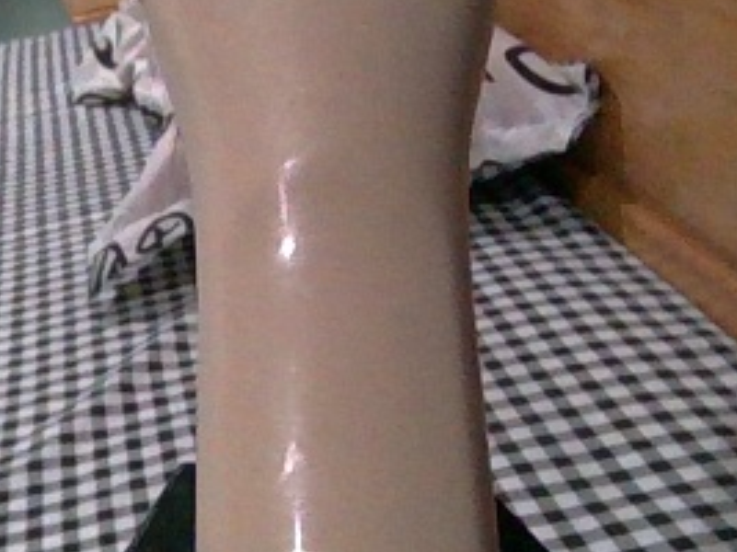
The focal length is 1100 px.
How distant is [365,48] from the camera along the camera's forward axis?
92 mm

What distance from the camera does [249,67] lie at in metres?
0.09

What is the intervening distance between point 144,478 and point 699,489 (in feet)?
1.01

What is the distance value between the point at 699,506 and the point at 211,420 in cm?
53.3

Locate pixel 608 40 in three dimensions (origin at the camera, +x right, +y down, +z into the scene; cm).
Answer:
(16.4, -16.4, 78.6)

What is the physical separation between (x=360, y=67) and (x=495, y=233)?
2.549 feet

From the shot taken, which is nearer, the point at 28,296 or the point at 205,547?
the point at 205,547

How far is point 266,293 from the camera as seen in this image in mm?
85

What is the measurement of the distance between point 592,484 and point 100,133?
2.527 feet

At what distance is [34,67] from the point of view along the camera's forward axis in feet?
4.80

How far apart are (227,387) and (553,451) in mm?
561

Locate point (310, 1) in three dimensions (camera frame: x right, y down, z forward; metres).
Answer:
(-0.005, -0.023, 0.092)

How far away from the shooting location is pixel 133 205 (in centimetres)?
85.2

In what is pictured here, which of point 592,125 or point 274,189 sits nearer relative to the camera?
point 274,189

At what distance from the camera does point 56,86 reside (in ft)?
4.50

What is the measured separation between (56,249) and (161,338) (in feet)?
0.69

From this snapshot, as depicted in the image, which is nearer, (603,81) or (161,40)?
(161,40)

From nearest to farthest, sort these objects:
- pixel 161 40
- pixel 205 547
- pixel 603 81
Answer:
1. pixel 205 547
2. pixel 161 40
3. pixel 603 81

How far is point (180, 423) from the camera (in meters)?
0.70

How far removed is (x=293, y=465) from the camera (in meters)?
0.08

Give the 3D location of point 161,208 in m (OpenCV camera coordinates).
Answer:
(-0.164, -0.054, 0.859)

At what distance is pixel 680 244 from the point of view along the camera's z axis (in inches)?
29.71

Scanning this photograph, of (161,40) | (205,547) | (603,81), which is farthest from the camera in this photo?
(603,81)
